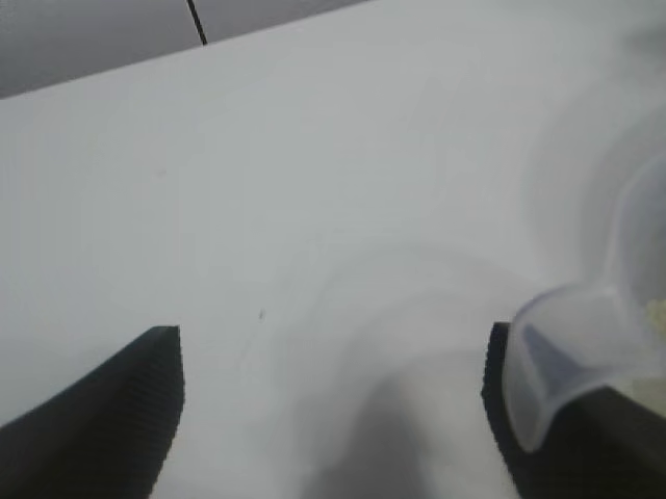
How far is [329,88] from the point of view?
297 mm

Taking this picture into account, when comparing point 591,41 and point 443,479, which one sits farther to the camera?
point 591,41

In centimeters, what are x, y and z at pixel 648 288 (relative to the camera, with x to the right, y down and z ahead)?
(10.3, 1.8, 18.1)

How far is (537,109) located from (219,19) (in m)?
0.267

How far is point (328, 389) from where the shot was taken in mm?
173

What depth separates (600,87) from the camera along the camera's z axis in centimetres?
25.7

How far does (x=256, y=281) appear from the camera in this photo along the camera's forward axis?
0.688 ft

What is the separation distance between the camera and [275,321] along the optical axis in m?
0.194

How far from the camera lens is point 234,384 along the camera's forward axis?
0.587ft

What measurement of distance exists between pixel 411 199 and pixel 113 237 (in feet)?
0.435

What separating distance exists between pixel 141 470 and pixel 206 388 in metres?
0.080

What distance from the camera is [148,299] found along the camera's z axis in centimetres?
21.2

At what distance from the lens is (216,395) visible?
0.581ft

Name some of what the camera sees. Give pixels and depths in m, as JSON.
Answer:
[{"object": "rice scoop", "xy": [594, 344], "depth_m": 0.170}]

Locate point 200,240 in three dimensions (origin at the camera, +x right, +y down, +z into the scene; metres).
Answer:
(-0.060, 0.002, 0.231)

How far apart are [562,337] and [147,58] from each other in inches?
14.62

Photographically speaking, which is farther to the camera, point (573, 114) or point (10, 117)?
point (10, 117)

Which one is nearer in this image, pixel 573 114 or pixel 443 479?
pixel 443 479
